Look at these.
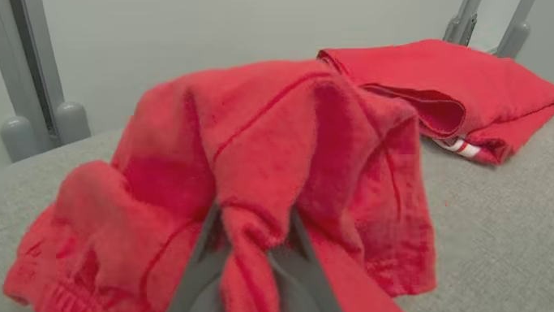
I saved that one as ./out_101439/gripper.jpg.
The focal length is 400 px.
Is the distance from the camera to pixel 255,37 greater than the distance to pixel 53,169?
Yes
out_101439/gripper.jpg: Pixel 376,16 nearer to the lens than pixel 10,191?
No
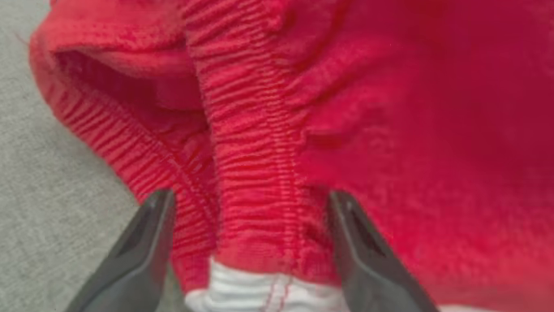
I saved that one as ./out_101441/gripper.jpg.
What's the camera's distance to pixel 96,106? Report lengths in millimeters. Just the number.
119
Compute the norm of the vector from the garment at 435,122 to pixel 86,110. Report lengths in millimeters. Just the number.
101
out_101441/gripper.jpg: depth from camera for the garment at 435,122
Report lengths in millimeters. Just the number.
107
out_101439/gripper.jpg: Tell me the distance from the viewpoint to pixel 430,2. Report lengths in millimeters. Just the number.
922
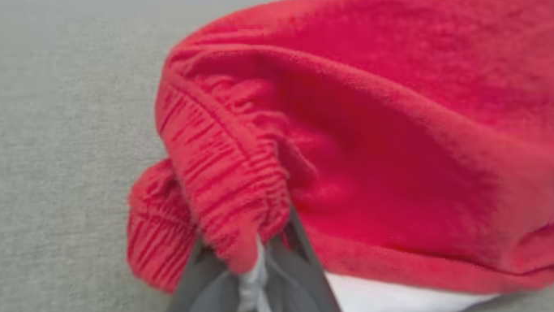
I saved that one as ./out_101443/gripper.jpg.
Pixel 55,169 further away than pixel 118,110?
No
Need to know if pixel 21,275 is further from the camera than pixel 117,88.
No
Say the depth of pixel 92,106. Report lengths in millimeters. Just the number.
209
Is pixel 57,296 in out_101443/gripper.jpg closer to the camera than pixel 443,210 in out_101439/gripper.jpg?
Yes
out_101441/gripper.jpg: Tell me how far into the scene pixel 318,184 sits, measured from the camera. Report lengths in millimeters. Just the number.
106
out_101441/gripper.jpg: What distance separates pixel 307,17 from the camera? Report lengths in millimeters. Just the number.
106
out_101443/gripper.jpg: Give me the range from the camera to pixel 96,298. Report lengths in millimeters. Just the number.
131
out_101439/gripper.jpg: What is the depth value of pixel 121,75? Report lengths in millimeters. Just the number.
557
